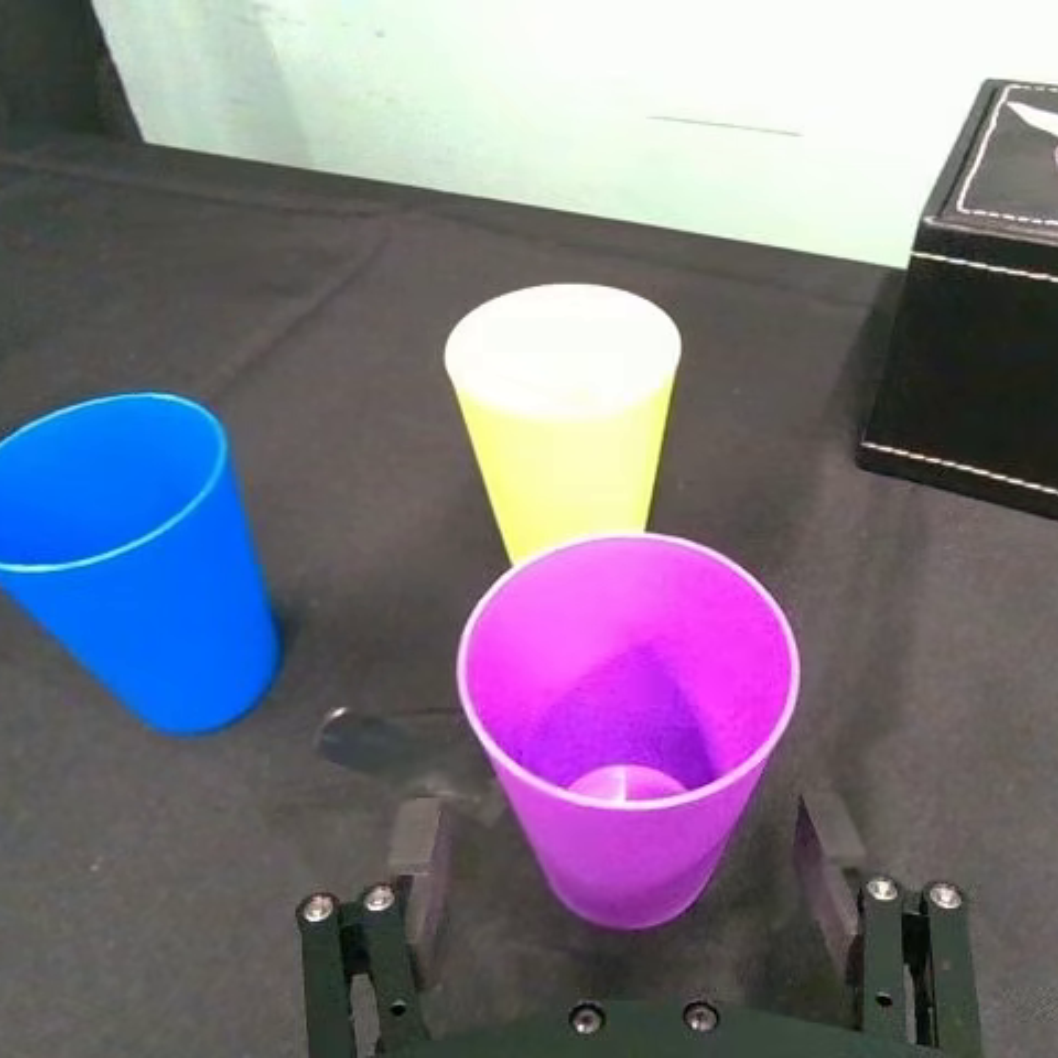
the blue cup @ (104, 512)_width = 5.9 centimeters.
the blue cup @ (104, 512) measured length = 9.1 centimeters.
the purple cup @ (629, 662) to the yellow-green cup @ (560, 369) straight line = 10.5 centimeters.
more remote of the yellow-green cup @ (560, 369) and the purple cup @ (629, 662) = The yellow-green cup.
